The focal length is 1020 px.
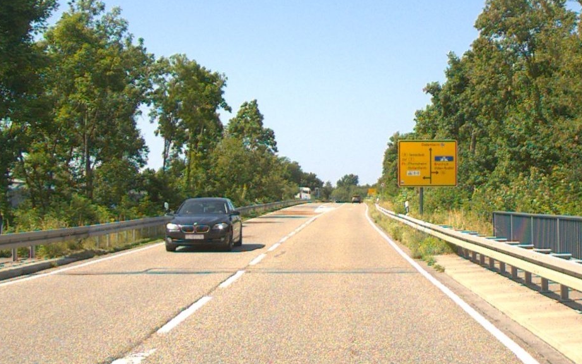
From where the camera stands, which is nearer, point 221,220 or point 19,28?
point 221,220

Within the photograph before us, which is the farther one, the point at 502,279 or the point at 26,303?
the point at 502,279

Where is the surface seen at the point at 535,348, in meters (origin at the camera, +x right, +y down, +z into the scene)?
(2.39, 1.55, 9.81)

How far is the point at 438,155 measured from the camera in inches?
2238

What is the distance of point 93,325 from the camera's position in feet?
38.7

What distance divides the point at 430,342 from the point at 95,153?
5368 cm

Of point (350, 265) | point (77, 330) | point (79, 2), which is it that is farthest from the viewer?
point (79, 2)

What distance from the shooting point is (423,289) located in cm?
1616

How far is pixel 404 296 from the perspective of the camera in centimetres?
1506

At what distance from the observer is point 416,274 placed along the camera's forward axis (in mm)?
19624

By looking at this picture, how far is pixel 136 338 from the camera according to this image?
10727 mm

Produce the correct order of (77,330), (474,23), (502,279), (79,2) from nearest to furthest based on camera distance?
(77,330) < (502,279) < (474,23) < (79,2)

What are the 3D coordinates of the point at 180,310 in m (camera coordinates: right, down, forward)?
(-1.40, 1.56, 13.07)

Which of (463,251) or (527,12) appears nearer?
(463,251)

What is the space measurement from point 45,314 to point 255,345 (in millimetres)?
3830

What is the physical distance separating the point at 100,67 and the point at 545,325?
4340cm

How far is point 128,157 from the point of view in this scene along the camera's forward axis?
61.5m

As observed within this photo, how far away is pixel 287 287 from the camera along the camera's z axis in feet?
54.7

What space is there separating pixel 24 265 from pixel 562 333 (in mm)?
13851

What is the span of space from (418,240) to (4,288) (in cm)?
1459

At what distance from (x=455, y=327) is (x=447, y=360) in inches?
87.9

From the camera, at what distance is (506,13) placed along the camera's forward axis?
46624 millimetres

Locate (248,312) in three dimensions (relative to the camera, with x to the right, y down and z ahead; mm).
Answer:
(-531, 1574, 12945)
